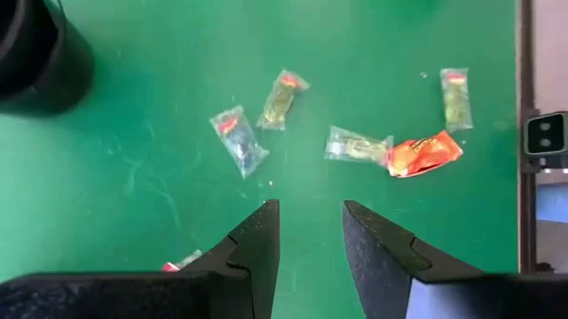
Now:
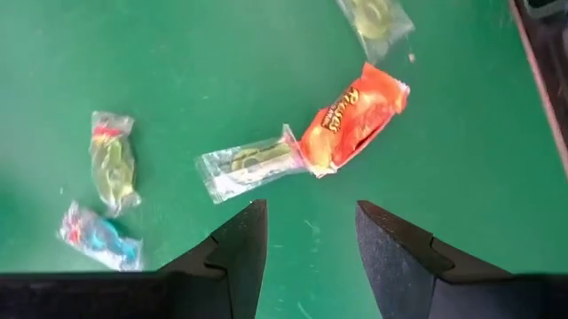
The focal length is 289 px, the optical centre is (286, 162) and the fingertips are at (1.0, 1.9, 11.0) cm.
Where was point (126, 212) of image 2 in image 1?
[271, 129]
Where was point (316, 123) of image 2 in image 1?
[406, 144]
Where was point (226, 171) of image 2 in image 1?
[342, 142]
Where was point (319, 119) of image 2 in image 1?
[408, 142]
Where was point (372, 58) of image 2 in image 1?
[447, 130]
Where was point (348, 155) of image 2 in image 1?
[412, 172]
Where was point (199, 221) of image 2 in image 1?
[306, 162]
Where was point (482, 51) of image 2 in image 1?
[498, 159]
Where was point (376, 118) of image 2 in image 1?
[439, 159]
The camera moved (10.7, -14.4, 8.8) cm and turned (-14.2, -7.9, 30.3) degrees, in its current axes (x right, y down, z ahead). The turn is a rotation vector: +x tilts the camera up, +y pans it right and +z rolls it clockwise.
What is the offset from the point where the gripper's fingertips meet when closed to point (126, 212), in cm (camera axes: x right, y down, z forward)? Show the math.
Same point in image 1: (271, 129)
Lens distortion: small
Without the rotation = (271, 129) rotated by (14.2, 7.9, -30.3) degrees = (275, 59)
Parallax in y = 59 - 212 = -153 px
Pixels from centre = 59 - 162 = -103 px
Depth = (focal length * move down - pixels from centre * move ahead) / parallax = (289 * (-14.4) - (-103) * 8.8) / (-153) = (-4161.6 - (-906.4)) / (-153) = -3255.2 / (-153) = 21.3 cm
Right of the camera: about -12.0 cm
Down from the camera: about 3.7 cm
From the fingertips = (right, down, depth) - fingertips = (-12.0, 3.7, 21.3) - (1.0, 1.9, 11.0) = (-13.0, 1.8, 10.3) cm
Would closing now pinch that exact spot? no
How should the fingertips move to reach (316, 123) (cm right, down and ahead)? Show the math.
Same point in image 1: (406, 144)
Lens distortion: small
Without the rotation = (406, 144) rotated by (14.2, 7.9, -30.3) degrees = (416, -11)
Parallax in y = -11 - 123 = -134 px
Pixels from centre = -11 - 162 = -173 px
Depth = (focal length * move down - pixels from centre * move ahead) / parallax = (289 * (-14.4) - (-173) * 8.8) / (-134) = (-4161.6 - (-1522.4)) / (-134) = -2639.2 / (-134) = 19.7 cm
Right of the camera = (x - centre x) * depth / focal length = (316 - 286) * 19.7 / 289 = 2.0 cm
Down from the camera = (y - centre y) * depth / focal length = (123 - 162) * 19.7 / 289 = -2.7 cm
From the fingertips = (right, down, depth) - fingertips = (2.0, -2.7, 19.7) - (1.0, 1.9, 11.0) = (1.0, -4.6, 8.7) cm
Would closing now pinch that exact spot? no
